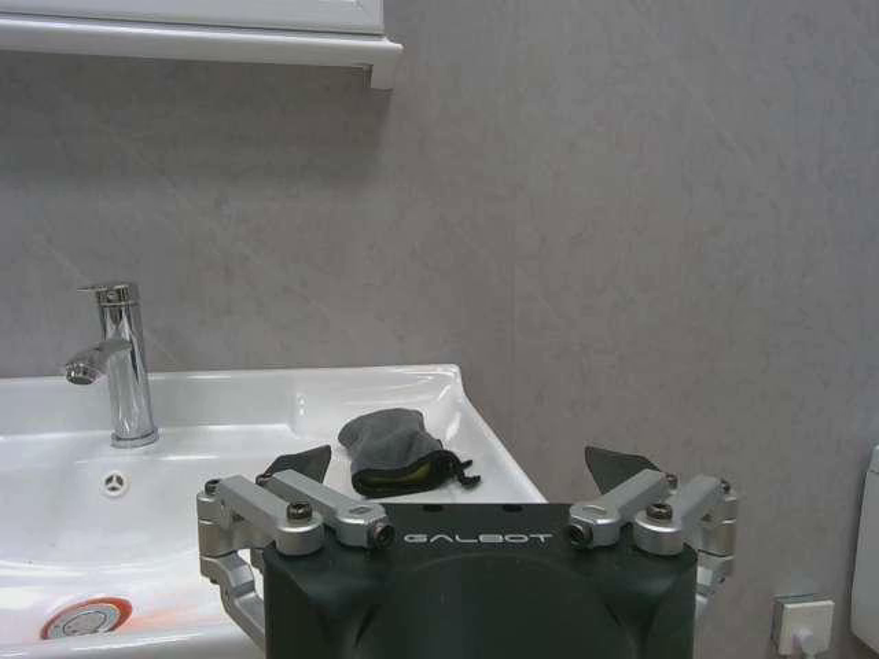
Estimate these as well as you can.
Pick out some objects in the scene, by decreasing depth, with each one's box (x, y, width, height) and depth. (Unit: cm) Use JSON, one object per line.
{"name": "white power plug", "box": [772, 596, 62, 63], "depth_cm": 86.9}
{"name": "chrome faucet", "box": [65, 283, 93, 165], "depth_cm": 60.5}
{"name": "white ceramic sink", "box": [0, 365, 543, 294], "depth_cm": 57.8}
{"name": "white wall cabinet", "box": [0, 0, 402, 89], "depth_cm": 56.7}
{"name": "orange white drain stopper", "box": [40, 597, 92, 43], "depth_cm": 52.0}
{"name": "gray cloth pouch", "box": [338, 408, 143, 90], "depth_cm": 50.7}

